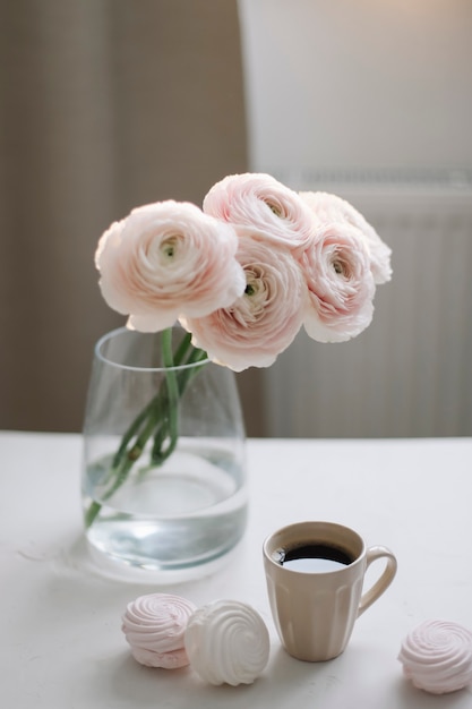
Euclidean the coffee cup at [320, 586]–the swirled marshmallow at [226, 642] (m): 0.059
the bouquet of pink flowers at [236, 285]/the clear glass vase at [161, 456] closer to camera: bouquet of pink flowers
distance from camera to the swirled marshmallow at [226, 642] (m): 0.835
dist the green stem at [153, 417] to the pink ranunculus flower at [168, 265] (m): 0.172
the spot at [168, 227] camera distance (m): 0.804
